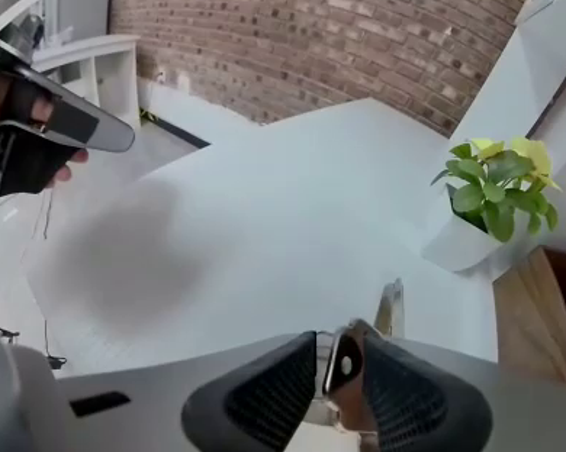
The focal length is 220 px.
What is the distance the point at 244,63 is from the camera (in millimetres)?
1098

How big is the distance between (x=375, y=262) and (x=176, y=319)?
0.530 feet

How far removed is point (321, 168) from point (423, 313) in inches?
8.26

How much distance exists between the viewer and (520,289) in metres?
0.121

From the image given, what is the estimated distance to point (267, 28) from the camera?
0.913 m

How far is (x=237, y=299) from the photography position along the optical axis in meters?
0.149

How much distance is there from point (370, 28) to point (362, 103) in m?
0.425

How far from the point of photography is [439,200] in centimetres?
19.1

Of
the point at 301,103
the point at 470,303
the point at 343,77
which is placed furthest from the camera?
the point at 301,103

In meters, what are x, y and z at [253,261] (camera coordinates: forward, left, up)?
(0.171, 0.023, -0.027)

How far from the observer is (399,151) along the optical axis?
392 millimetres

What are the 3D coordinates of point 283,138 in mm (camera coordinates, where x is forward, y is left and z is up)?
(324, 3, 132)

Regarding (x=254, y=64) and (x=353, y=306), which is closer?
(x=353, y=306)

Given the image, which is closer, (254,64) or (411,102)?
(411,102)

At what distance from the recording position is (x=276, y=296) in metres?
0.154

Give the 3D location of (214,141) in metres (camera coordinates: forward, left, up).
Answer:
(1.512, 0.496, 0.583)

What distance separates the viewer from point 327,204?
0.758ft

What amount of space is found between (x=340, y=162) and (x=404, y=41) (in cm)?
81.8

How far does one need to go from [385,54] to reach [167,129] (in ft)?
5.632

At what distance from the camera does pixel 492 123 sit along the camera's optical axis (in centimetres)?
50.0

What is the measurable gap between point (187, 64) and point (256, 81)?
0.626 metres

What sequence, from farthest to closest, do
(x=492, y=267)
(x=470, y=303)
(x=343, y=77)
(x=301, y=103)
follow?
(x=301, y=103) > (x=343, y=77) > (x=492, y=267) > (x=470, y=303)
